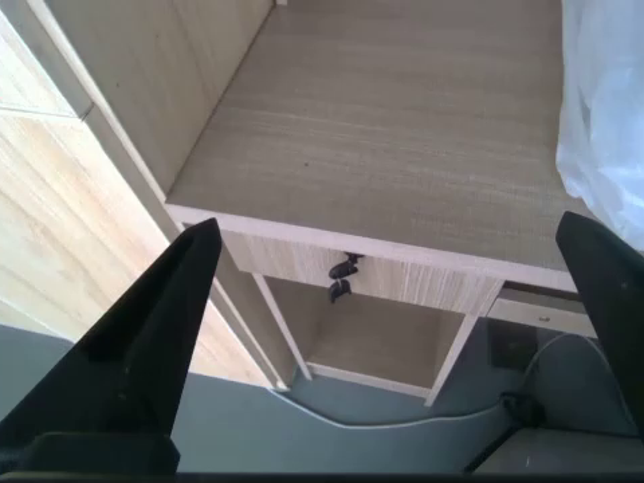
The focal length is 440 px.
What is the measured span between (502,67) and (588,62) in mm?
128

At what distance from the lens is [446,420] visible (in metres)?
0.931

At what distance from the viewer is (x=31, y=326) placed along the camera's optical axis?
0.920 meters

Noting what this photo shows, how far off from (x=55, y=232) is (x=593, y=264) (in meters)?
0.514

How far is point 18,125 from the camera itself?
0.329 m

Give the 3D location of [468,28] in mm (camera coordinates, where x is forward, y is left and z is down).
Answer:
(515, -177, -255)

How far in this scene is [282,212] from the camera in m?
0.387

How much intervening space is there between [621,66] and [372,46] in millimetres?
277

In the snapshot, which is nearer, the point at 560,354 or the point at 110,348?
the point at 110,348

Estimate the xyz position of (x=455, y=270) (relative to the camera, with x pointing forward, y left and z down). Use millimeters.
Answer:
(368, -115, 25)

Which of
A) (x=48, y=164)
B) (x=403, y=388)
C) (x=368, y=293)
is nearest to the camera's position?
(x=48, y=164)

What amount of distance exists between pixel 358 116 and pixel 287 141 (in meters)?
0.078

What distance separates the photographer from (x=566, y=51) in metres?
0.416

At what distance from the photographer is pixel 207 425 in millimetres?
983

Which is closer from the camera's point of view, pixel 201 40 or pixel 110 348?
pixel 110 348

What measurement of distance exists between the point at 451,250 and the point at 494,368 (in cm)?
74.2

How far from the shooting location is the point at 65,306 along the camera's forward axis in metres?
0.725

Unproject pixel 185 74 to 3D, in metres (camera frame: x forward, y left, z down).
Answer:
(0.402, 0.123, -0.151)

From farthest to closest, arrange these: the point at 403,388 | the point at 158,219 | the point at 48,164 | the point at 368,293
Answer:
the point at 403,388 > the point at 368,293 > the point at 158,219 > the point at 48,164

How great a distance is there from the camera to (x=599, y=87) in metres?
0.310

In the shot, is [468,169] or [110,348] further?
[468,169]

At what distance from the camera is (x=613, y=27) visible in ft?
1.095

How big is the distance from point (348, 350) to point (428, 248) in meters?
0.597
